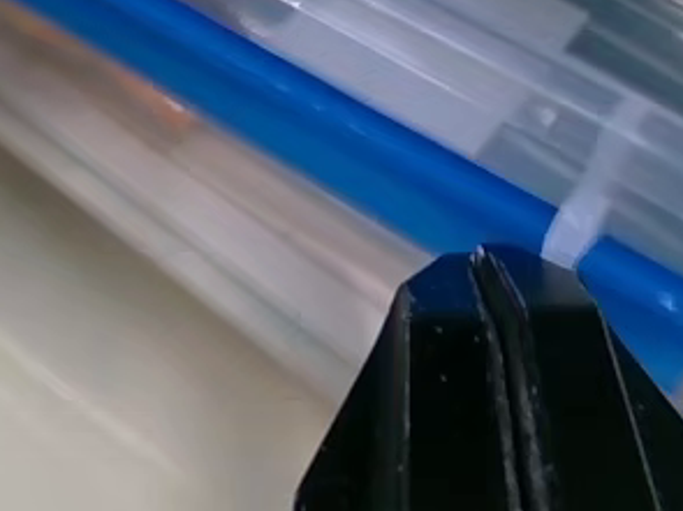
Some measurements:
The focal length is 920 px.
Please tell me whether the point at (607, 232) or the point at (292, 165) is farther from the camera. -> point at (292, 165)
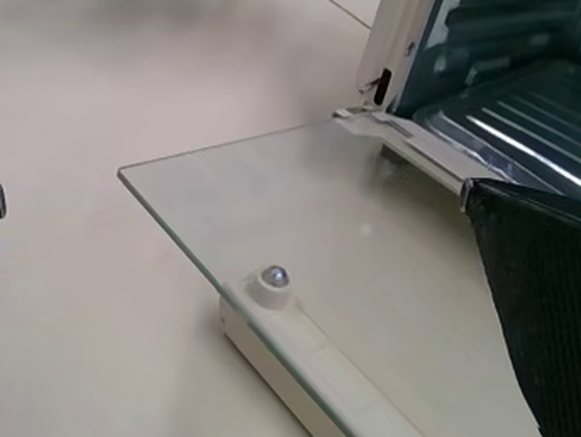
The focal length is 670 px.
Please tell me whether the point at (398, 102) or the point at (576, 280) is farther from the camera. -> point at (398, 102)
